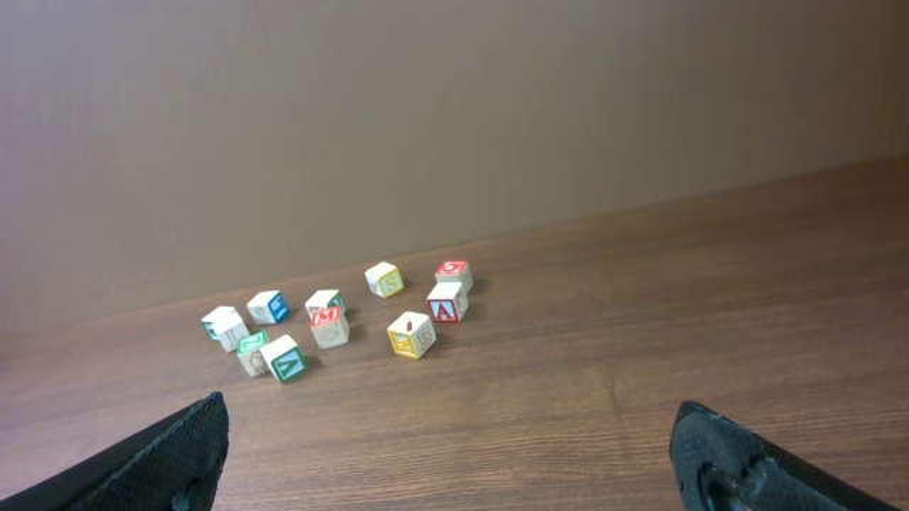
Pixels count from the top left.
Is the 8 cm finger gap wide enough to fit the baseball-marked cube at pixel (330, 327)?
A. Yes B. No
A.
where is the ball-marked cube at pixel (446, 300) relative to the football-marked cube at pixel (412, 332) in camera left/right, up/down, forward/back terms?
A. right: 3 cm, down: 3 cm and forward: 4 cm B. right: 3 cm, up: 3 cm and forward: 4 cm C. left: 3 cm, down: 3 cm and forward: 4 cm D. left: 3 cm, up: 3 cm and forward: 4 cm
B.
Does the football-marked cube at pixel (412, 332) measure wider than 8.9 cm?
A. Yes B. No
B.
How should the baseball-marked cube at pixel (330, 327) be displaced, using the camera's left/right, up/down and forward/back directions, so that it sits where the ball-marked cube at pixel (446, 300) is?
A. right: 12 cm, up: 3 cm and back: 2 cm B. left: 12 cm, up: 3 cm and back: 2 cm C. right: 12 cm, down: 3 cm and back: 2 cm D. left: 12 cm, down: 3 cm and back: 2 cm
A.
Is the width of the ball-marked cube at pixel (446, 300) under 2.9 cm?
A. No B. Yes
A.
